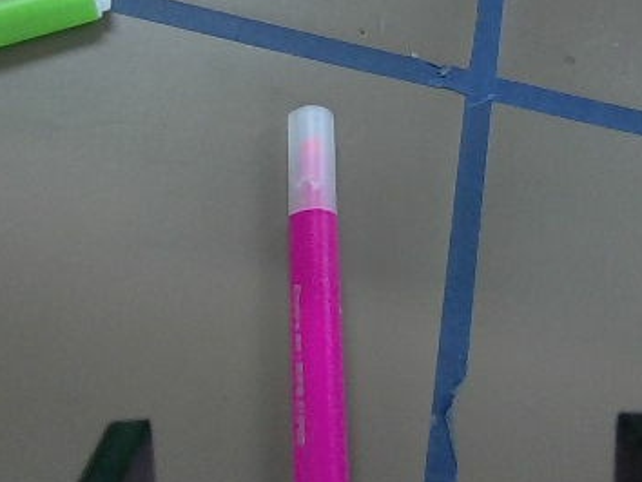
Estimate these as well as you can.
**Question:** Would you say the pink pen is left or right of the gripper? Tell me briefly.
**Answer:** Left.

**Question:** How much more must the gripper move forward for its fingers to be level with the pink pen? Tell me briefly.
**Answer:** About 0.098 meters along the axis.

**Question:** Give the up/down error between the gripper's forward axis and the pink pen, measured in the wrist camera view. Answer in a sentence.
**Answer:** I'd say 0.001 meters up.

